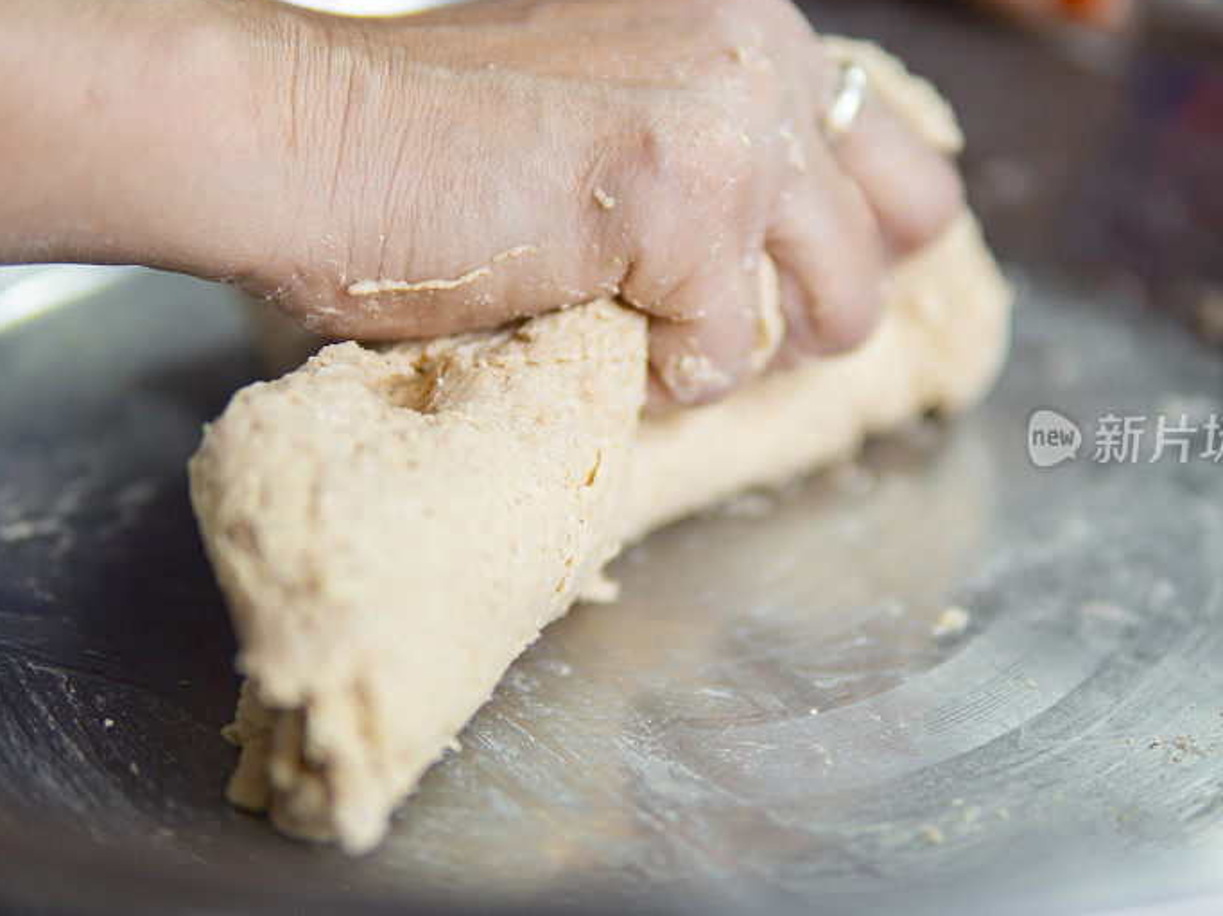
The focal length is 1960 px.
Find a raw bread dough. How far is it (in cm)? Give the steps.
Location: (506, 501)
Edge pixels: (241, 658), (980, 235)
Size in the image = √((980 - 241)² + (658 - 235)²) = 851 px
True size ≈ 19.0 cm
Distance from the camera = focal length × true size / size in the image = 1960 × 19.0 / 851 = 43.8 cm
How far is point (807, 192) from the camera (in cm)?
50.8
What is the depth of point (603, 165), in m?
0.474
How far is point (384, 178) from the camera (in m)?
0.460
